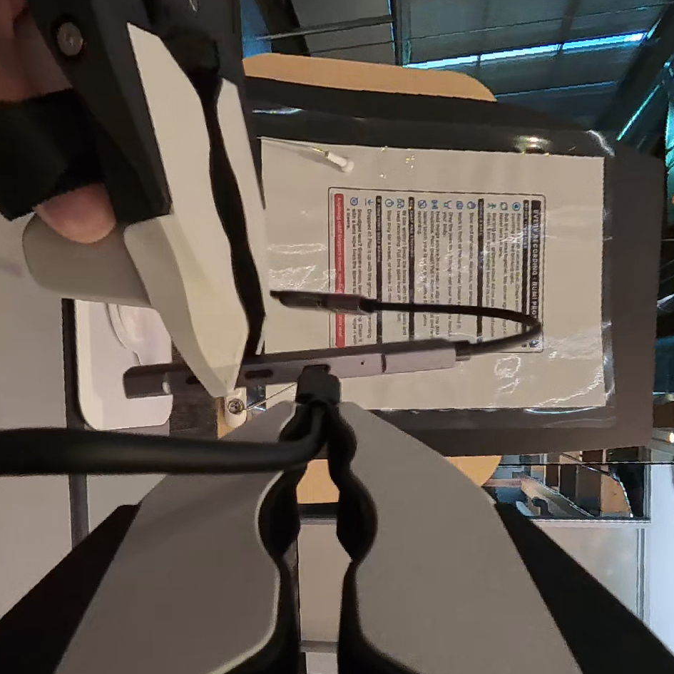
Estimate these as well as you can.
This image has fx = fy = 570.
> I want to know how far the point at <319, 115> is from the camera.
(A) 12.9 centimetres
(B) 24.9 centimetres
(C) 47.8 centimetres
C
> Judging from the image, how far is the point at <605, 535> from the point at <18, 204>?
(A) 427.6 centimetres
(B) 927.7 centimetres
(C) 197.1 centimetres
A
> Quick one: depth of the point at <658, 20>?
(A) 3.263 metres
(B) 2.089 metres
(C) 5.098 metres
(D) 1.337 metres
C
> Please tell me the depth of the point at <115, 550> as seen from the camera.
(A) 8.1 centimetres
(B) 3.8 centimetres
A
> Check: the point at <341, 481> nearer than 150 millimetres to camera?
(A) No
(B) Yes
B
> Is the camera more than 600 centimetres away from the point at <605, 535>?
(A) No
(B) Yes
A
